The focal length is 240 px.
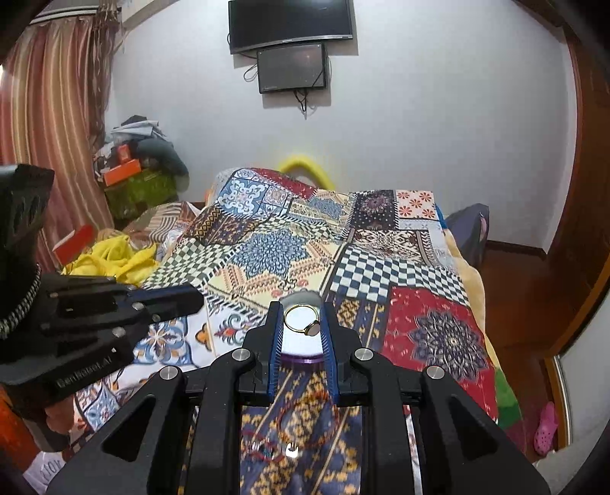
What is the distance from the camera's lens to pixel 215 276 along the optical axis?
14.19 inches

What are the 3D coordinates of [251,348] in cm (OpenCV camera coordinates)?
(-1.8, 3.8, 8.5)

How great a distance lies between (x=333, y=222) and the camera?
63.7 centimetres

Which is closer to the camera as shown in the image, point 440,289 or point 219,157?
point 440,289

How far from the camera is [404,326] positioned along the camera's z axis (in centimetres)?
26.1

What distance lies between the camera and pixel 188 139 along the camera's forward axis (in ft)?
4.810

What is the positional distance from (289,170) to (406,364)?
53.77 inches

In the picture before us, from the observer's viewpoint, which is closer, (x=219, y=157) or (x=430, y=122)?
(x=430, y=122)

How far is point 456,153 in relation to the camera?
1094mm

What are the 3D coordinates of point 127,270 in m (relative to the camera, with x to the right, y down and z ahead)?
(-0.444, 0.050, 0.501)

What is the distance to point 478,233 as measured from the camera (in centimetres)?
103.8

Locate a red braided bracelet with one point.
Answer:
(305, 422)

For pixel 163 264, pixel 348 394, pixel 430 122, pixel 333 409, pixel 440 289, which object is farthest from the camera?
pixel 430 122

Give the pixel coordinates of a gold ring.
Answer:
[302, 318]

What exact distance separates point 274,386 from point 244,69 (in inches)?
63.30

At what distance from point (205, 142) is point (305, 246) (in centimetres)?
146.0

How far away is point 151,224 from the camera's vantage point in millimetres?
1023

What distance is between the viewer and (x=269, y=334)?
9.2 centimetres

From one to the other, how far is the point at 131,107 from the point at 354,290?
224.9cm
